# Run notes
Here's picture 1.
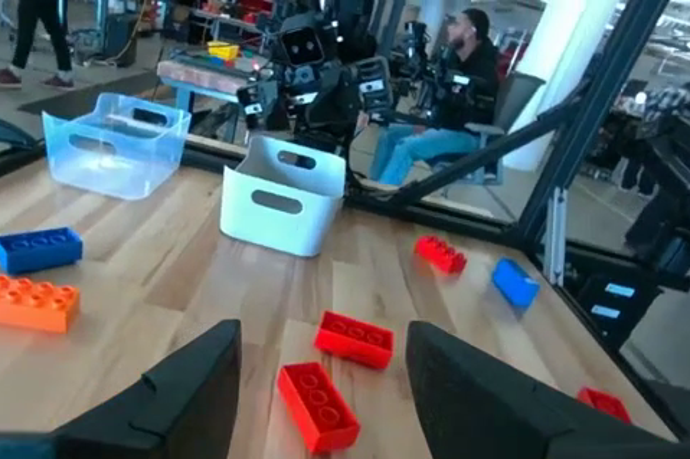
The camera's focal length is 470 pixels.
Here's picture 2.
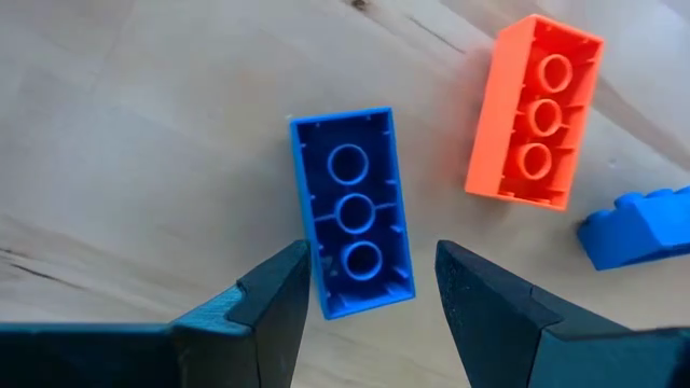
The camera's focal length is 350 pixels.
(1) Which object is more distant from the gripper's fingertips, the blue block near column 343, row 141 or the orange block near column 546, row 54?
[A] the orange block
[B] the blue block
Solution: A
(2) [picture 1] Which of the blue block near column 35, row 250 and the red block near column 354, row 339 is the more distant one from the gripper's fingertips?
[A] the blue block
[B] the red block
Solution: A
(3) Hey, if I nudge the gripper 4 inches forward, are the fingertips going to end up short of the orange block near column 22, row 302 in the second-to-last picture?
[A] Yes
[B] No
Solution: A
